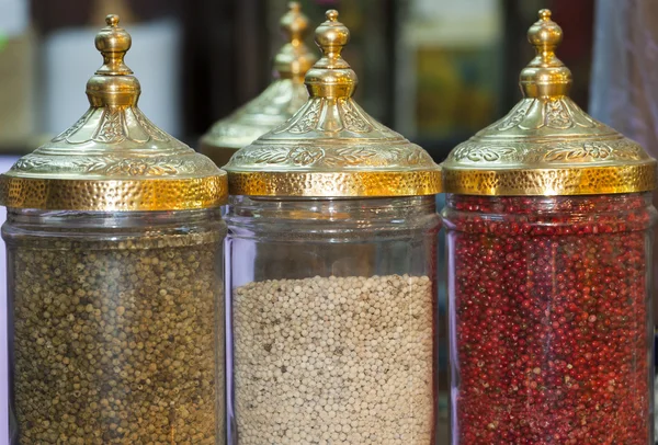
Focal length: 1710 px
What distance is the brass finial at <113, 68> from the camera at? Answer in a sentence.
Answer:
It's 101.9 centimetres away.
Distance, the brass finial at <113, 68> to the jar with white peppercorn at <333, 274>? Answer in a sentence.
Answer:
My estimate is 18.1 centimetres.
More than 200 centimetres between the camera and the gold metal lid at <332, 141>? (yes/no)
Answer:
No.
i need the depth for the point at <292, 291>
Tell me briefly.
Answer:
Roughly 102.6 centimetres from the viewpoint.
